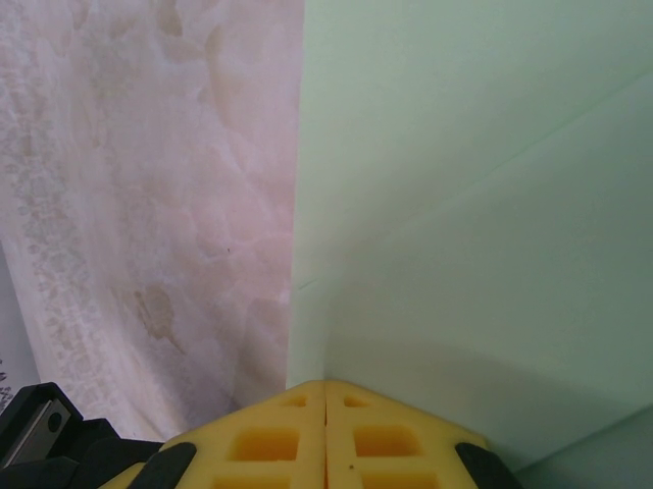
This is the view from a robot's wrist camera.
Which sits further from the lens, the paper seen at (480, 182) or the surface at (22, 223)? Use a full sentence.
Between the surface at (22, 223) and the paper seen at (480, 182), the greater distance from the camera belongs to the surface at (22, 223).
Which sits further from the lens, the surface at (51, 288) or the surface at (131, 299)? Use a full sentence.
Between the surface at (131, 299) and the surface at (51, 288), the greater distance from the camera belongs to the surface at (51, 288).
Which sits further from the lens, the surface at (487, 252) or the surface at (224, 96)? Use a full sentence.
Between the surface at (224, 96) and the surface at (487, 252), the greater distance from the camera belongs to the surface at (224, 96).
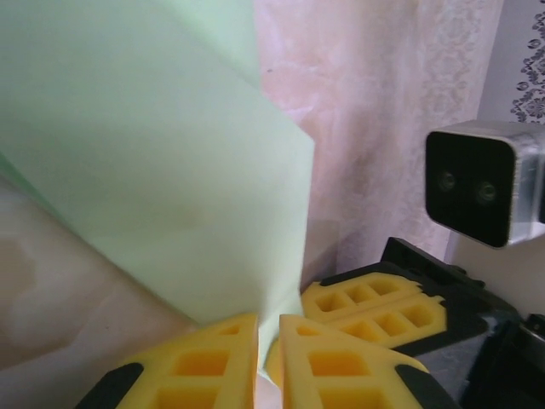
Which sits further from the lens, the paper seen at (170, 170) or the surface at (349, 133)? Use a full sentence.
Between the surface at (349, 133) and the paper seen at (170, 170), the greater distance from the camera belongs to the surface at (349, 133).
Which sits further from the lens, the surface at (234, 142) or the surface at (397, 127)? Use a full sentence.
Between the surface at (397, 127) and the surface at (234, 142), the greater distance from the camera belongs to the surface at (397, 127).
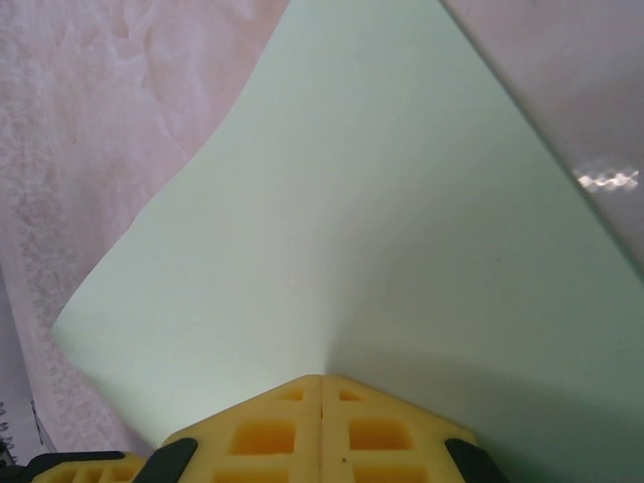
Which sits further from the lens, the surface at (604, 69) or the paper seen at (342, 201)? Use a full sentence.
Between the paper seen at (342, 201) and the surface at (604, 69), the greater distance from the camera belongs to the paper seen at (342, 201).
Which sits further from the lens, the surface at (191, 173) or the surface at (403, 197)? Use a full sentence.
Between the surface at (403, 197) and the surface at (191, 173), the greater distance from the camera belongs to the surface at (191, 173).
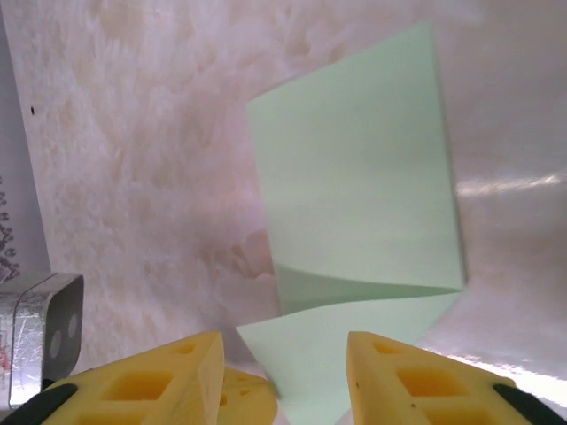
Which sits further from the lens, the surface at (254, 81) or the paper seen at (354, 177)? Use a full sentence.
Between the paper seen at (354, 177) and the surface at (254, 81), the greater distance from the camera belongs to the surface at (254, 81).
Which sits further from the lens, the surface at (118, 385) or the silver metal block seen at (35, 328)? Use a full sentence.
Between the silver metal block seen at (35, 328) and the surface at (118, 385), the greater distance from the camera belongs to the silver metal block seen at (35, 328).
